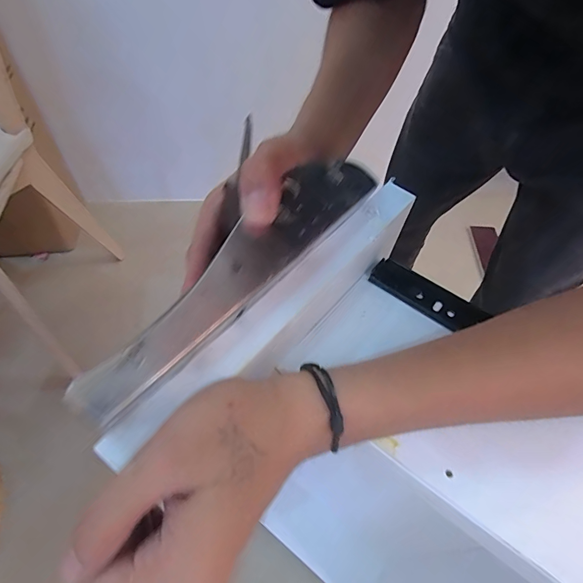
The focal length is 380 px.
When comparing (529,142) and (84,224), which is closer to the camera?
(529,142)

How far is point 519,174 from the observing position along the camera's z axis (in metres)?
0.522

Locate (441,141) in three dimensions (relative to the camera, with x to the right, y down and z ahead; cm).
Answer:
(20.6, -20.5, 56.5)

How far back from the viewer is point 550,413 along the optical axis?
0.634 feet

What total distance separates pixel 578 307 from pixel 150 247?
131.1 cm

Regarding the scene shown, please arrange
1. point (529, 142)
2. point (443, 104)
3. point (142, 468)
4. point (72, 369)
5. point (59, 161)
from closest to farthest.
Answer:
point (142, 468) < point (529, 142) < point (443, 104) < point (72, 369) < point (59, 161)

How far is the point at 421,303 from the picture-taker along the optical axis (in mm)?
268

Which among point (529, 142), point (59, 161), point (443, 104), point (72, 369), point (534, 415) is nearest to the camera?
point (534, 415)

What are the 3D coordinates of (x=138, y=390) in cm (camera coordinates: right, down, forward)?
(-6.2, 4.0, 14.5)

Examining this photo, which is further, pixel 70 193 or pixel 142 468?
pixel 70 193

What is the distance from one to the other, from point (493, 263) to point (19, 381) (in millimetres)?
1172

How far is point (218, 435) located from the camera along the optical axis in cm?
14.0

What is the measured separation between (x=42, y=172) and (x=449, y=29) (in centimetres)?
118.6

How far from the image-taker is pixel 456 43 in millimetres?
542

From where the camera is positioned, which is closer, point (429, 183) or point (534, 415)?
point (534, 415)

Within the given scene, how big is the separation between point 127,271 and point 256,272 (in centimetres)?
118.0

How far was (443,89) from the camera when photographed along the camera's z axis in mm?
561

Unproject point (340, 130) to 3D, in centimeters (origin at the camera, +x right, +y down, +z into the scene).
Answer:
(3.5, -11.6, 29.5)

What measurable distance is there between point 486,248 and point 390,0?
1.171 meters

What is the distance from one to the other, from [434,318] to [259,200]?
0.143 metres

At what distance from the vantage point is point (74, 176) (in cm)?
129.1

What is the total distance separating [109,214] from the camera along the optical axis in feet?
4.541

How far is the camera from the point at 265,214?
0.197 metres
